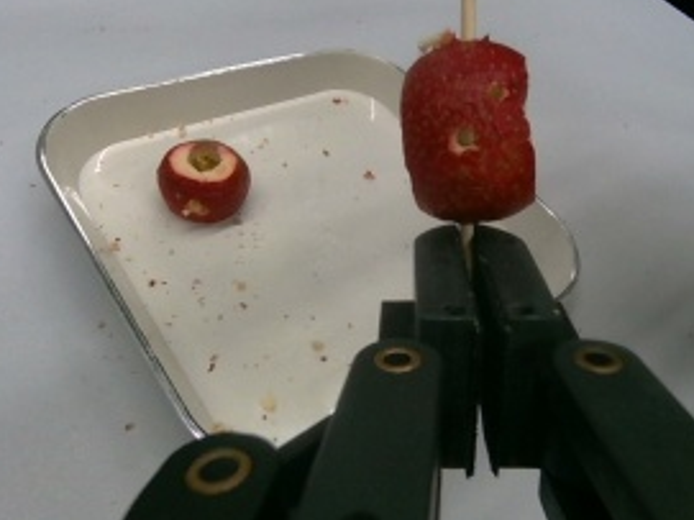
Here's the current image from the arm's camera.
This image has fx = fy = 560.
Would the fruit at (201, 170) have to move leftward in the picture to reach its centre? Return JSON.
Answer:
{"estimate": "no"}
If the fruit at (201, 170) were shoved to the right across the picture, would it head toward the edge or the middle? Return JSON.
Answer:
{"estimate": "the middle"}
